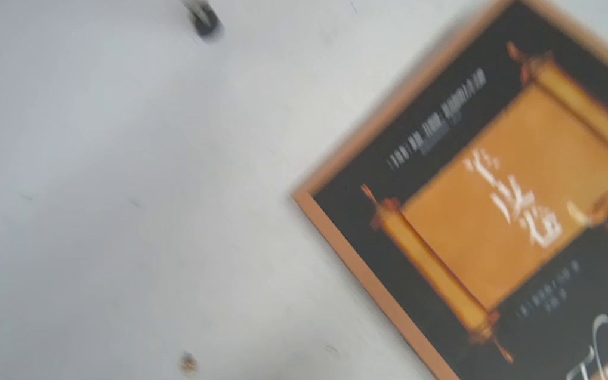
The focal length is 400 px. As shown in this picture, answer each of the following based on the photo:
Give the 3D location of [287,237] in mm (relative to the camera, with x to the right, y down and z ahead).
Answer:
(-9, 25, 215)

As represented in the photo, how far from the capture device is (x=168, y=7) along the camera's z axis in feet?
0.931

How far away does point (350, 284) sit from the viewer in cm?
20.2

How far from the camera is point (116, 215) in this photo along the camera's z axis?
0.236m

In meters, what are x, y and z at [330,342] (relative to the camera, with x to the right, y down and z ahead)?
(0.013, 0.072, 0.194)

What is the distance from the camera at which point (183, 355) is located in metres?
0.203

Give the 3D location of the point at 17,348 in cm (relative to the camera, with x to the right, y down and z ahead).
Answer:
(-16.5, 8.6, 21.8)

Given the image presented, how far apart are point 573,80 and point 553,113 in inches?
0.74

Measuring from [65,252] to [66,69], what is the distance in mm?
124

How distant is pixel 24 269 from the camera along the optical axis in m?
0.234

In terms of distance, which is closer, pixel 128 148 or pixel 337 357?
pixel 337 357

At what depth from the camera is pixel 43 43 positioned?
29.4 cm

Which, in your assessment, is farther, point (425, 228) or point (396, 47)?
point (396, 47)

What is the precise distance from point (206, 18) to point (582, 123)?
0.212 metres

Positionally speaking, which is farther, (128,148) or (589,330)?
(128,148)

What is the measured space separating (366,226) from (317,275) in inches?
1.36

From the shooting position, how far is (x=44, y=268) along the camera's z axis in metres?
0.232

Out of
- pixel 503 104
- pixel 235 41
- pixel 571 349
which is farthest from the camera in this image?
pixel 235 41

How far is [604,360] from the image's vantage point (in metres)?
0.171

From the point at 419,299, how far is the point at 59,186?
0.224 m

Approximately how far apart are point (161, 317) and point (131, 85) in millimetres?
144

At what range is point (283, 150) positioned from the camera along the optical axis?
233mm

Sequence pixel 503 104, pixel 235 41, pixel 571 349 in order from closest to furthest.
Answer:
pixel 571 349 < pixel 503 104 < pixel 235 41
